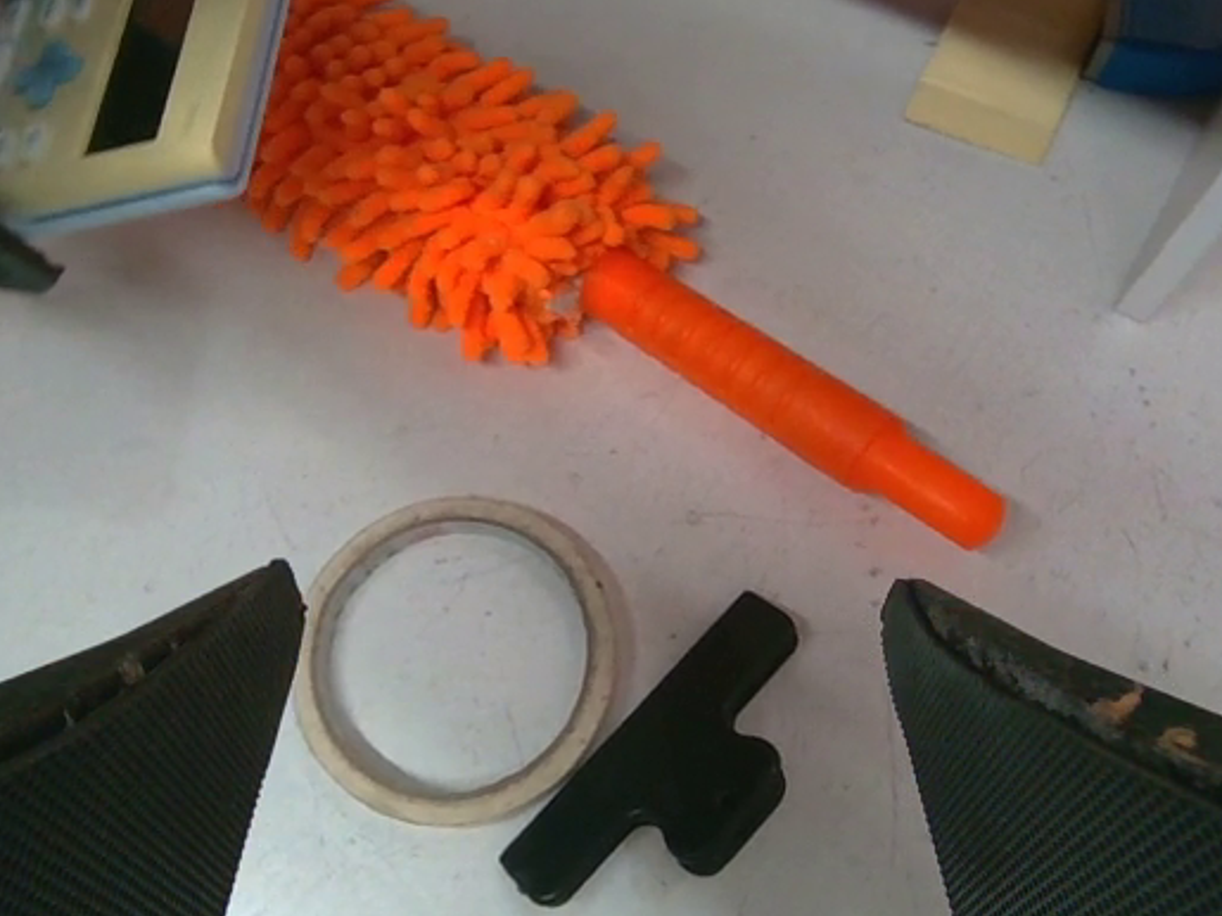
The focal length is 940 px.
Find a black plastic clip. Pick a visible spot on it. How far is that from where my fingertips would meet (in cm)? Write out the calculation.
Where the fingertips would meet: at (590, 594), depth ≈ 14.9 cm
Black plastic clip: at (679, 772), depth ≈ 24.4 cm
Forward = object depth - fingertip depth = 24.4 - 14.9 = 9.5 cm
Right of the fingertips ≈ 2.2 cm
Down from the fingertips ≈ 5.7 cm
Distance = √(forward² + right² + down²) = √(9.5² + 2.2² + 5.7²) = 11.3 cm
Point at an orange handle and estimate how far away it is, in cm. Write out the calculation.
Pixel: (836, 428)
Opposite edges: (589, 271), (997, 531)
Apparent size = √((997 - 589)² + (531 - 271)²) = 484 px
True size ≈ 13.9 cm
Distance from the camera = focal length · true size / apparent size = 940 · 13.9 / 484 = 27.0 cm
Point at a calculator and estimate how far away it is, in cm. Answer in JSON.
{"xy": [77, 100], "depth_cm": 22.9}
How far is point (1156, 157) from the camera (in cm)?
32.8
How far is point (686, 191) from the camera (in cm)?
33.5
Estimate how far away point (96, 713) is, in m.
0.091
